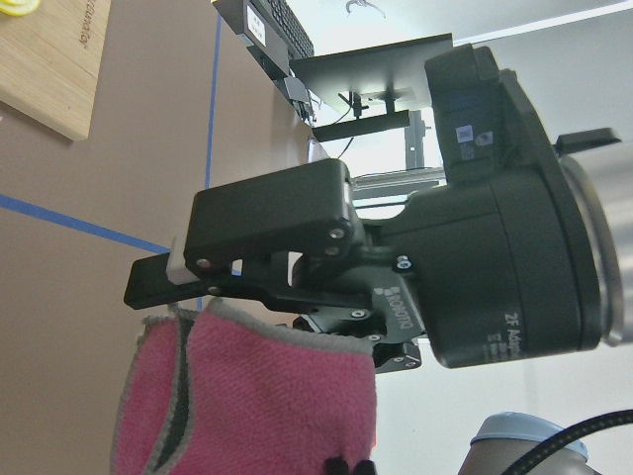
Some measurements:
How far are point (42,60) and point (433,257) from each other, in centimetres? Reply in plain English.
Roughly 38.8 cm in a straight line.
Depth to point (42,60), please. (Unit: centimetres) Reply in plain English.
That's 38.4 cm.
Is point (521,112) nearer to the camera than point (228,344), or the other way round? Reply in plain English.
Point (228,344) is closest.
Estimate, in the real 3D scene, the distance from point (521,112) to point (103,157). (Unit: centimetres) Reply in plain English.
Somewhere around 41.5 cm.
